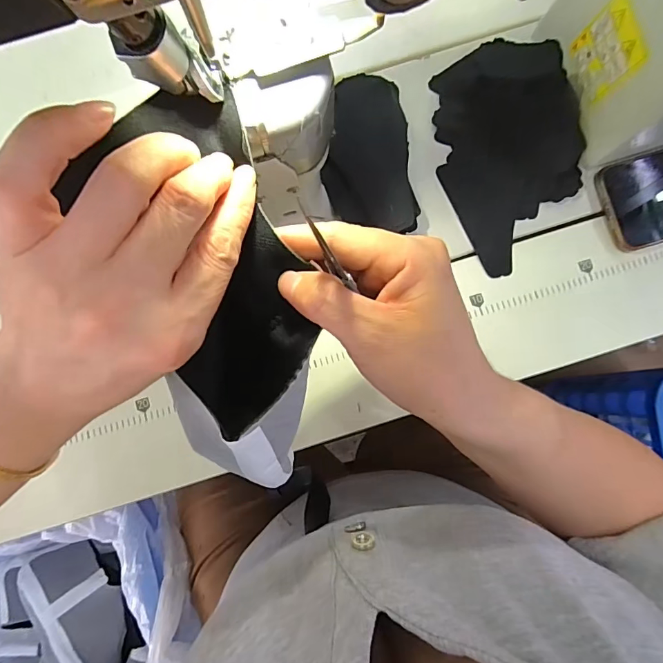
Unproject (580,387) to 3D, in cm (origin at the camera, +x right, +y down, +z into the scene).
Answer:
(42.0, 9.4, 72.2)

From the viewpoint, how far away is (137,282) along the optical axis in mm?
146

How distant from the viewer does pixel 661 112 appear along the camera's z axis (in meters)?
0.286

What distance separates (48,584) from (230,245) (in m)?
0.699

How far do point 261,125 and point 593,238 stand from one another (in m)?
0.314

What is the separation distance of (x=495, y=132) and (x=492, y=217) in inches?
2.73

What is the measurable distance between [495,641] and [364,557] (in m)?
0.064

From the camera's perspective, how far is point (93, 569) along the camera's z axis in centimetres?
62.8

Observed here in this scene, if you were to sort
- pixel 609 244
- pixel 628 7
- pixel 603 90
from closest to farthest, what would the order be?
pixel 628 7, pixel 603 90, pixel 609 244

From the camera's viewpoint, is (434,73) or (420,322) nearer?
(420,322)

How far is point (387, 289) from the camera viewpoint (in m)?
0.191

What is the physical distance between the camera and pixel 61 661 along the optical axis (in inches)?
23.86

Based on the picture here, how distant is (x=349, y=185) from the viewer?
1.086 feet

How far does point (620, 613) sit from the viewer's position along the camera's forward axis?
7.47 inches

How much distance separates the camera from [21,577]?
2.015 ft

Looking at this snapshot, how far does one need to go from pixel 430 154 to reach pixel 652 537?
31.8 cm

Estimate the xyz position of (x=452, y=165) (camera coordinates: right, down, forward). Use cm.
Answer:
(10.6, -14.6, 37.6)

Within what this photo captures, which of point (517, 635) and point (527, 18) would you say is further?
point (527, 18)

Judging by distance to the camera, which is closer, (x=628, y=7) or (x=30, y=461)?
(x=30, y=461)

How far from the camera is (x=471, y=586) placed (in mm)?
200

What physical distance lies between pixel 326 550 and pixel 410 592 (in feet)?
0.161

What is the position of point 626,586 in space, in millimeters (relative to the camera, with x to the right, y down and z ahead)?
(148, 128, 215)

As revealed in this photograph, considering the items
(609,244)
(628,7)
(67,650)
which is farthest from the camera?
(67,650)
